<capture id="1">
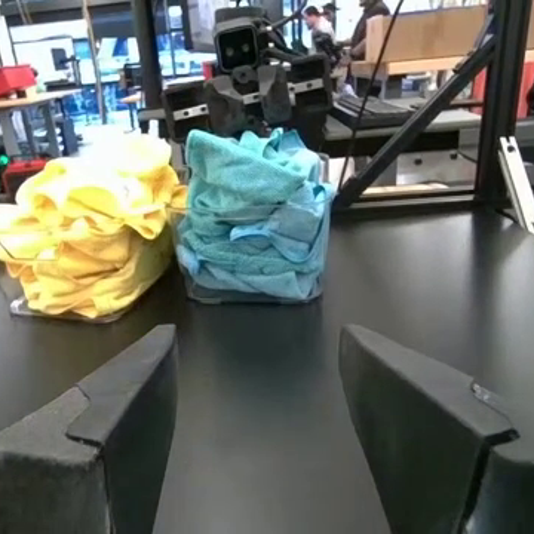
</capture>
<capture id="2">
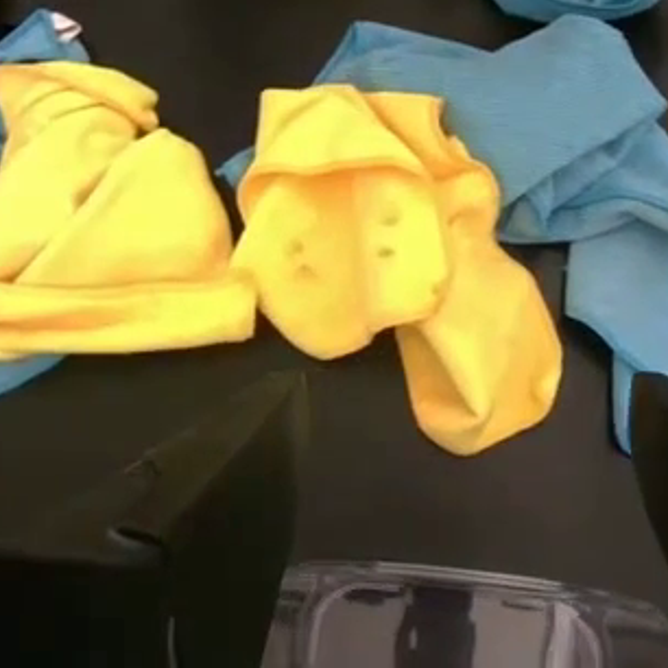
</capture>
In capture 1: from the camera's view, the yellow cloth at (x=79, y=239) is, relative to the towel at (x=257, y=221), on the left.
